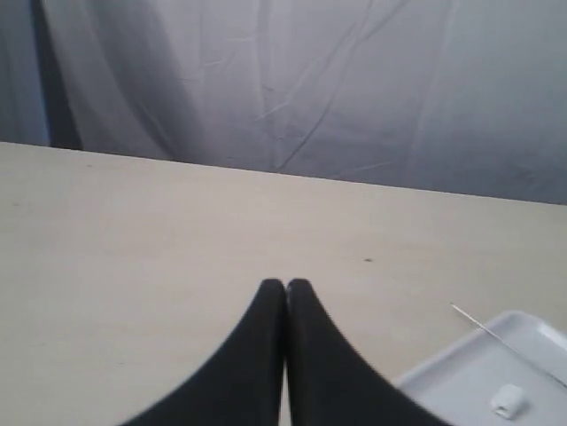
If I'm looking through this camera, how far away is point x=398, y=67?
77.3 centimetres.
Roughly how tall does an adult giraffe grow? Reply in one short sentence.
An adult giraffe grows to roughly 4.5 to 5.5 metres tall.
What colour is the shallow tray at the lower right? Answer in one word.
White
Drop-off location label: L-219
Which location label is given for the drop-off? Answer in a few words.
Location L-219
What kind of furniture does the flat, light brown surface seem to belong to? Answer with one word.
Table
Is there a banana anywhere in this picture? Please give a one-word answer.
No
